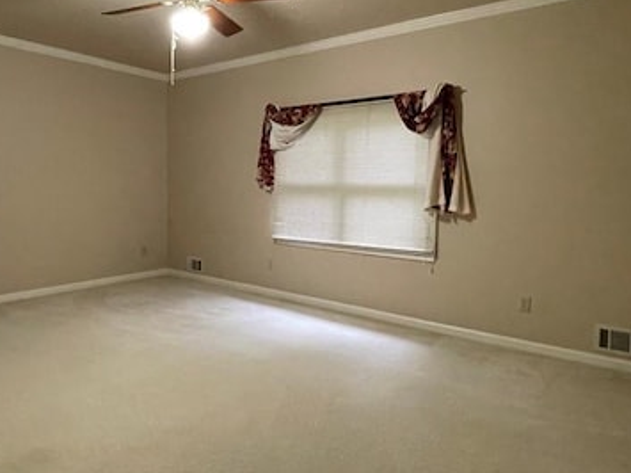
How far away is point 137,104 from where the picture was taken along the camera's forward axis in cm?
534

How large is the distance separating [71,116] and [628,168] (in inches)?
193

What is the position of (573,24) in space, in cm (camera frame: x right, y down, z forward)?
(174, -147, 332)

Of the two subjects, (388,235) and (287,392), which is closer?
(287,392)

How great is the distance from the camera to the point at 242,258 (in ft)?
17.1

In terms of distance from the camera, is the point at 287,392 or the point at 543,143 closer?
the point at 287,392

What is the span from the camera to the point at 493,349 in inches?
145

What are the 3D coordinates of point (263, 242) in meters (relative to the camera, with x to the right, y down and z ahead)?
(-0.58, 0.05, 5.05)

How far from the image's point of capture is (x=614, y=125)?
325 cm

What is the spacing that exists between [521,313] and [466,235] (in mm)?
686

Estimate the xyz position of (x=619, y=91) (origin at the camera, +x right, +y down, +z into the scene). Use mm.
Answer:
(1949, -954, 3208)

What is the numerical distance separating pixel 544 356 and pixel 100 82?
16.2ft

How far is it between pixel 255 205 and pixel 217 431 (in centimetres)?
306

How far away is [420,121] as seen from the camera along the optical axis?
12.7 feet

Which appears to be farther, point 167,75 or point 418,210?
point 167,75

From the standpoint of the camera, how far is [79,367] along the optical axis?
9.64ft

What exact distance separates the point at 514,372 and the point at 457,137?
1756mm

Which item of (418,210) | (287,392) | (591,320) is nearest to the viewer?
(287,392)

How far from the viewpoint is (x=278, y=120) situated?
15.4 feet

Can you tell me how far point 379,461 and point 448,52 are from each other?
3.06 m

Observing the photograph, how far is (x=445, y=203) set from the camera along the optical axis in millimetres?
3857

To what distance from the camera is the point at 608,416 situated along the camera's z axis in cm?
271

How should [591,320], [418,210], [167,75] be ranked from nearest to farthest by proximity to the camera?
1. [591,320]
2. [418,210]
3. [167,75]
